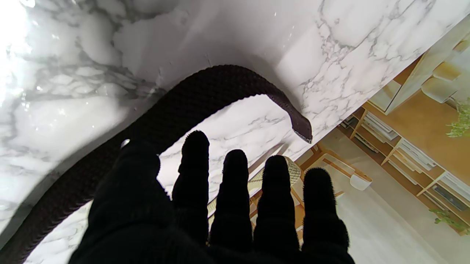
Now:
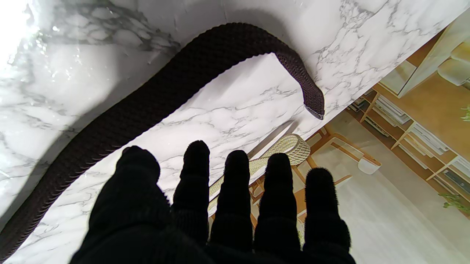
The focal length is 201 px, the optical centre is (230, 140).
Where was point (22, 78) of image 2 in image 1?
[4, 133]
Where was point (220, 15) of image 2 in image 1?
[205, 62]
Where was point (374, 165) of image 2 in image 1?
[365, 181]
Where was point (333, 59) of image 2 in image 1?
[318, 88]
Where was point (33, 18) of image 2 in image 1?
[17, 81]
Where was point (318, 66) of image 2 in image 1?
[305, 95]
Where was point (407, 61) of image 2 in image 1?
[393, 80]
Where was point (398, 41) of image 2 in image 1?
[381, 67]
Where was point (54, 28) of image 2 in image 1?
[38, 87]
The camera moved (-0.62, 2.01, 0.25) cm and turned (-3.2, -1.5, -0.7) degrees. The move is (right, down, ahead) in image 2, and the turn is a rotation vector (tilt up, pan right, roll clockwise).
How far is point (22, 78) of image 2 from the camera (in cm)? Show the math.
In image 1: (4, 133)
Lens distortion: too large to triangulate
Depth ≈ 9.6 cm
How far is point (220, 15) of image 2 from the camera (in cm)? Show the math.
In image 1: (205, 62)
Lens distortion: small
Corrected for the turn = (205, 62) rotated by (3.2, 1.5, 0.7) degrees = (211, 49)
Disparity in y = 49 - 15 = 34 px
Pixels from centre = 49 - 140 = -91 px
Depth = (focal length × move down - pixels from centre × move ahead) / disparity = (201 × 2.01 - (-91) × 0.25) / 34 = (404.01 - (-22.75)) / 34 = 426.76 / 34 = 12.6 cm
